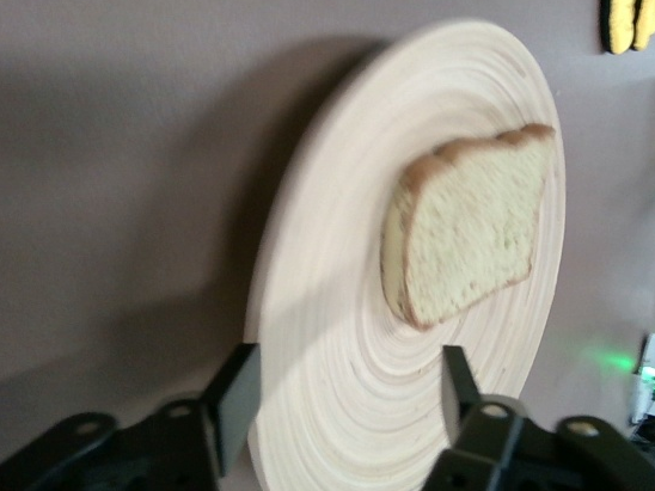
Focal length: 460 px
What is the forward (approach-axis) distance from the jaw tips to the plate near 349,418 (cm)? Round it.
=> 8 centimeters.
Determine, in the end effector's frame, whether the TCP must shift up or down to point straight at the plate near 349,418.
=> Down.
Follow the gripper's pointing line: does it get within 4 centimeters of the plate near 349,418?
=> No.
